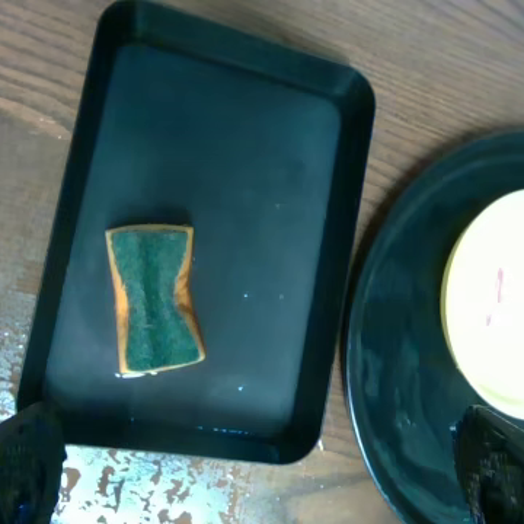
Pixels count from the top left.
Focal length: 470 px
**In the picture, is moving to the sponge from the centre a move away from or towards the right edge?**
away from

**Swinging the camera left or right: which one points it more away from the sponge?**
right

